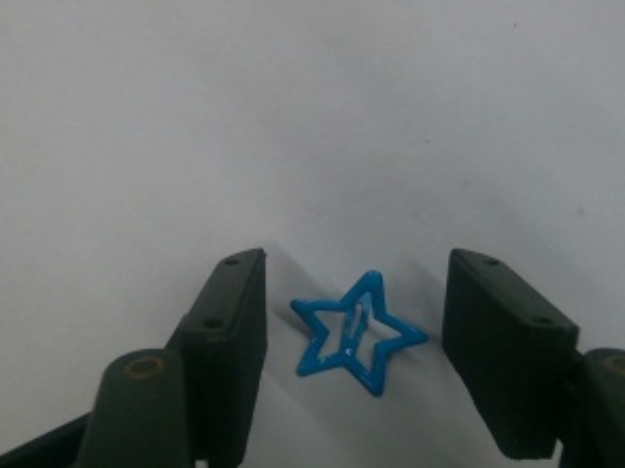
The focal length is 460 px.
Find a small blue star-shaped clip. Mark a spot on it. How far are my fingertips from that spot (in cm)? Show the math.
Where the fingertips would meet: at (344, 282), depth ≈ 11.2 cm
Small blue star-shaped clip: at (362, 303), depth ≈ 11.5 cm
Forward = object depth − fingertip depth = 11.5 − 11.2 = 0.3 cm
Right of the fingertips ≈ 0.5 cm
Down from the fingertips ≈ 0.5 cm
Distance = √(forward² + right² + down²) = √(0.3² + 0.5² + 0.5²) = 0.8 cm
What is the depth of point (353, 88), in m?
0.122
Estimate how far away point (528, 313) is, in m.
0.071
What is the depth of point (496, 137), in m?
0.122
